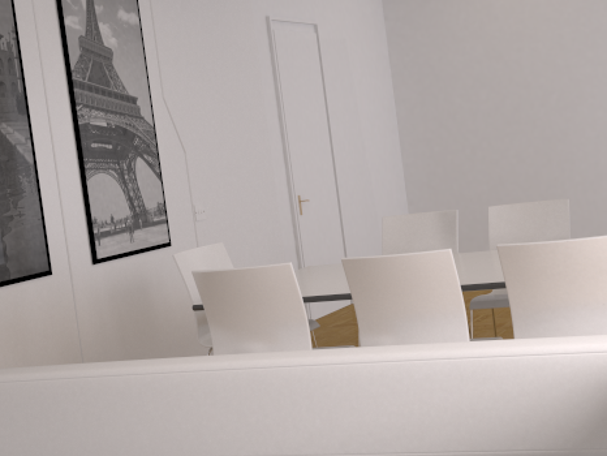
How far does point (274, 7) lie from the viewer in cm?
930

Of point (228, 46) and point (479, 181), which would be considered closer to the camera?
point (228, 46)

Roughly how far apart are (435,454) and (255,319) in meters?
2.25

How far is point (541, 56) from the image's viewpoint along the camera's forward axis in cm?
1065

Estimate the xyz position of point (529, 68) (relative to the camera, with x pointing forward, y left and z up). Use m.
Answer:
(10.71, -2.13, 1.51)

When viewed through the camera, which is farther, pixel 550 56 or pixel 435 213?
pixel 550 56

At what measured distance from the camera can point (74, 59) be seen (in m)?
6.74

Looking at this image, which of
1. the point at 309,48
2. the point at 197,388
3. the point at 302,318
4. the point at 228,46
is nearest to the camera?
the point at 197,388

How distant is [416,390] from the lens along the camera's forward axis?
2.78 meters

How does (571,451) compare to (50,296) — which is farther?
(50,296)

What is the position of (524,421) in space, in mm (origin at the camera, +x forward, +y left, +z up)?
(2650, -510, -449)

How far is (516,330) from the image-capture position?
4461 mm

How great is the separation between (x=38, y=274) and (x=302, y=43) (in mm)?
3996

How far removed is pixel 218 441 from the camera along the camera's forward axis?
3028mm

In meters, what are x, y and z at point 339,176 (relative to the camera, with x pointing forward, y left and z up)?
(10.11, -0.31, 0.45)

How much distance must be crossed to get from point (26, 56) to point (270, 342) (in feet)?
7.99

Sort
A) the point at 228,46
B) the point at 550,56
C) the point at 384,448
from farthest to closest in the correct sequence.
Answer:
the point at 550,56
the point at 228,46
the point at 384,448

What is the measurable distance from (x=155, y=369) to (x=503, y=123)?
8.19 metres

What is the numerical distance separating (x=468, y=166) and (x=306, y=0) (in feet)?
7.93

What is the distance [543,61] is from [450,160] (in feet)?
4.40

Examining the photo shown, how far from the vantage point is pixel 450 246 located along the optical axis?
6567 millimetres

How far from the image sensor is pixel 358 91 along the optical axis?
10.6 m

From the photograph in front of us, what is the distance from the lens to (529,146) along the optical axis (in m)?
10.8
